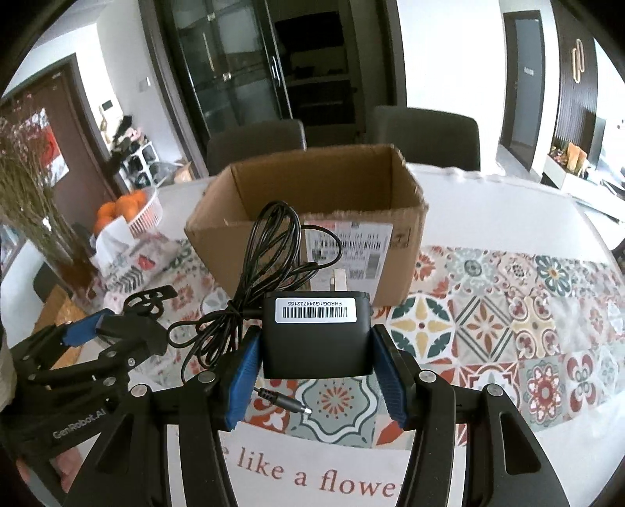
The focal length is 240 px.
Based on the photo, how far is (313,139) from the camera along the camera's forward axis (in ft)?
8.788

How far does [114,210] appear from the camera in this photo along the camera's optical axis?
464 millimetres

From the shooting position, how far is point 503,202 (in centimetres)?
40.3

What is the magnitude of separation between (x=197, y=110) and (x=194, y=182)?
3.820 feet

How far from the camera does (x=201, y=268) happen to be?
40.6 centimetres

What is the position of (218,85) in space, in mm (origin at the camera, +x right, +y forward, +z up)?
(-665, 1181, 1248)

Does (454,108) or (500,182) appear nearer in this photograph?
(500,182)

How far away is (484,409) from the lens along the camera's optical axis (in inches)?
2.16

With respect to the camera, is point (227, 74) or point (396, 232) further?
point (227, 74)

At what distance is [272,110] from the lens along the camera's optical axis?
1315 millimetres

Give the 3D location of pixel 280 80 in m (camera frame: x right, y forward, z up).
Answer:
(-0.216, 1.126, 1.148)

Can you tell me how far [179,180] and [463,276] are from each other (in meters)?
1.916

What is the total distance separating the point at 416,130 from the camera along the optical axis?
61.8cm

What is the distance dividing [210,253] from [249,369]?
7.19 inches

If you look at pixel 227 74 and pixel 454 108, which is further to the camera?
pixel 227 74

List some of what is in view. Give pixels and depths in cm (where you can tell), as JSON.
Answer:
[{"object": "black power adapter", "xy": [316, 335], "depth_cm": 10.5}, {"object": "bundled cable", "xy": [269, 249]}]

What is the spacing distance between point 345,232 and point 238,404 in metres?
0.162

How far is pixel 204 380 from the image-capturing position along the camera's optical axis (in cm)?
7.3
